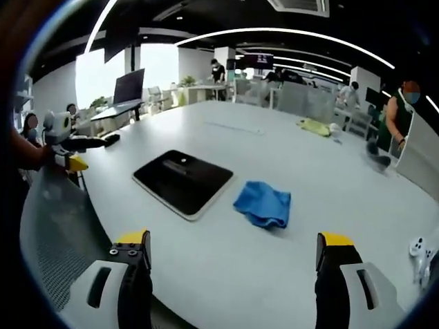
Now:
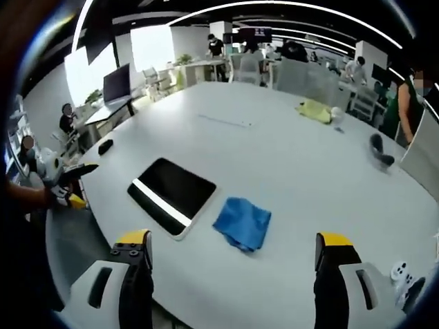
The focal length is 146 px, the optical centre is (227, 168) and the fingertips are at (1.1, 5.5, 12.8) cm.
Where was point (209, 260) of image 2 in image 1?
[229, 240]
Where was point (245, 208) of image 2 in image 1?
[265, 189]
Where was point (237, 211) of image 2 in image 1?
[257, 192]
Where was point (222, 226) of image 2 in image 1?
[244, 205]
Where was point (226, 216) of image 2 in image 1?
[246, 196]
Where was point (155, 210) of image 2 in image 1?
[165, 192]
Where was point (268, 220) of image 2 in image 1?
[289, 200]
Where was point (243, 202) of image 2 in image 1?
[262, 184]
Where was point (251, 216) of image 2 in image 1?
[272, 195]
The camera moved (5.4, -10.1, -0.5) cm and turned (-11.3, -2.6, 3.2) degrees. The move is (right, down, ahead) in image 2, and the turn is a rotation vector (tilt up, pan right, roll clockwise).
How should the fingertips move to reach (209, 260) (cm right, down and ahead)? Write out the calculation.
Same point in image 1: (229, 240)
Lens distortion: too large to triangulate
Estimated depth ≈ 23.5 cm
Right of the camera ≈ -3.4 cm
Down from the camera ≈ 17.3 cm
Offset = (right, down, depth) − fingertips = (-3.4, 17.3, 23.5) − (1.1, 5.5, 12.8) = (-4.5, 11.8, 10.7) cm
Between the fingers? no
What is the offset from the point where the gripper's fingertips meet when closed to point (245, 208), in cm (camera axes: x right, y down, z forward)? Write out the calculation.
Same point in image 1: (265, 189)
Lens distortion: small
Corrected for the turn = (265, 189) rotated by (11.3, 2.6, -3.2) degrees = (272, 158)
Parallax in y = 158 − 208 = -50 px
Pixels from centre = 158 − 168 = -10 px
Depth = (focal length × move down − pixels from centre × move ahead) / parallax = (146 × (-10.1) − (-10) × (-0.5)) / (-50) = (-1474.6 − 5) / (-50) = -1479.6 / (-50) = 29.6 cm
Right of the camera ≈ 3.9 cm
Down from the camera ≈ 8.4 cm
Offset = (right, down, depth) − fingertips = (3.9, 8.4, 29.6) − (1.1, 5.5, 12.8) = (2.8, 2.9, 16.8) cm
Between the fingers? no
